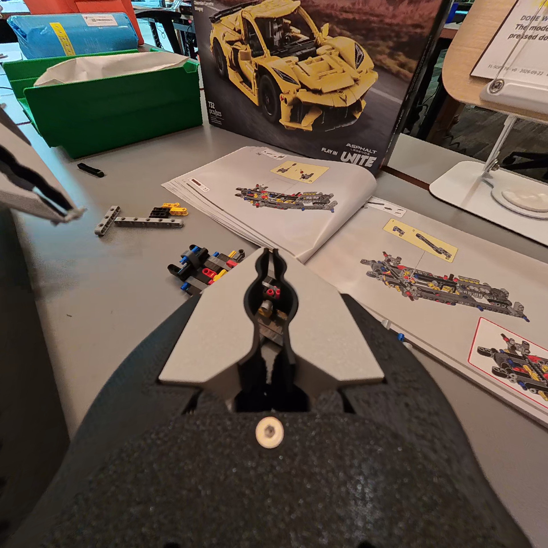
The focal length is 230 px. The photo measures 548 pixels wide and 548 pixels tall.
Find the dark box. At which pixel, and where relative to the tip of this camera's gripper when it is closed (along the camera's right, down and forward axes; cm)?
(296, 74), offset (3.6, -29.0, 19.9)

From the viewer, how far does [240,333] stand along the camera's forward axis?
0.078 meters

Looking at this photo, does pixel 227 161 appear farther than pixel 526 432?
Yes

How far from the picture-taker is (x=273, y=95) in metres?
0.393

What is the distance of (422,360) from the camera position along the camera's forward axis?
0.197m

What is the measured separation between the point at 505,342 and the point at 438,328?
56 mm

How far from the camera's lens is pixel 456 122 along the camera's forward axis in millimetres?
1948

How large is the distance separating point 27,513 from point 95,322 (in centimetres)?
12.8

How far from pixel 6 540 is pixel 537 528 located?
290 mm

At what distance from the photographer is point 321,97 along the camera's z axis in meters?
0.352

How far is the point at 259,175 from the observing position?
382 mm

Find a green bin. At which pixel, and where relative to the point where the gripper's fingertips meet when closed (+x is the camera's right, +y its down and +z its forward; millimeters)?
[112, 118], offset (-281, -256, 250)

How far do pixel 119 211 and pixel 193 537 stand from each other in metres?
0.368

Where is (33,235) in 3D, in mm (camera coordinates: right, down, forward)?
(-298, -48, 285)

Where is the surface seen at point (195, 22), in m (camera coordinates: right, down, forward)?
(-0.134, -0.432, 0.395)

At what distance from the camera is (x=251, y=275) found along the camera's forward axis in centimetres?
10.7

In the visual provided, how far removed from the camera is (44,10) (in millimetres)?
925

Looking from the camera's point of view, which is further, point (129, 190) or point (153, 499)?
point (129, 190)

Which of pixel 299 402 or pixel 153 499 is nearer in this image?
pixel 153 499
